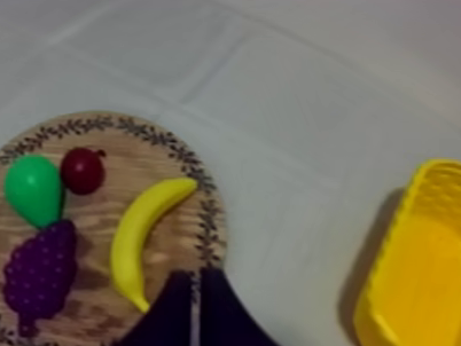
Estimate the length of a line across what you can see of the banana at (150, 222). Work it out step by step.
Actual span: about 12.5 cm
Edges: (122, 294), (168, 179)
Apparent span = sqrt((168 - 122)^2 + (294 - 179)^2) = 124 px
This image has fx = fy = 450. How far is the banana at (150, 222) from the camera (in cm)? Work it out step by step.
Depth = focal length * actual span / apparent span = 450 * 12.5 / 124 = 45.4 cm
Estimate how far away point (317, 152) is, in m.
0.53
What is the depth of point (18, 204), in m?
0.43
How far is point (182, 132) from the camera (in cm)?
52.5
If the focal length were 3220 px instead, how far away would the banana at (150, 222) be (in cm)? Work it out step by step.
Depth = focal length * actual span / apparent span = 3220 * 12.5 / 124 = 324.6 cm
